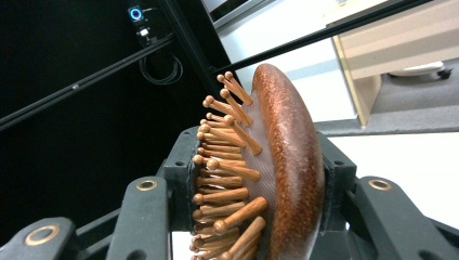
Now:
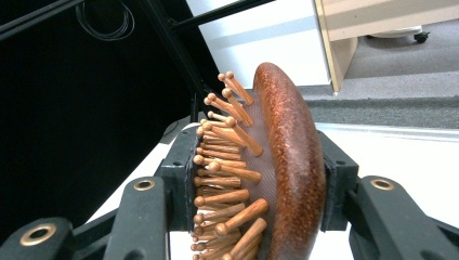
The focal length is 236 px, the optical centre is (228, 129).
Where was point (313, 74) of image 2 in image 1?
[339, 109]
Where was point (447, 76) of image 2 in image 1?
out of view
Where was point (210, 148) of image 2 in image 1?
moved
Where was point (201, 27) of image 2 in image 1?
[237, 72]
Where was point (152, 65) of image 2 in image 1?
[194, 105]
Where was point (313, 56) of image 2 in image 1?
[338, 93]
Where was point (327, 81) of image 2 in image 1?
[354, 116]
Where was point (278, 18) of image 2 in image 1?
[304, 62]
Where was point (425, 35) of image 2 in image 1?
[449, 71]
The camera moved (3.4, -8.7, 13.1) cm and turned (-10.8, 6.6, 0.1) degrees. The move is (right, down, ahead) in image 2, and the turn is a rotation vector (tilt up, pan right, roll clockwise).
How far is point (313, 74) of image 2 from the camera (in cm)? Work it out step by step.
Same point in image 1: (339, 109)
Lens distortion: small
With the camera's turn undone = (339, 109) rotated by (10.8, -6.6, -0.1) degrees = (310, 65)
Parallax in y = 65 - 74 = -9 px, too small to triangulate
Depth: about 138.1 cm
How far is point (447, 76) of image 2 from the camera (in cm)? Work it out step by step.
Same point in image 1: out of view, so can't triangulate
Depth: about 116.0 cm
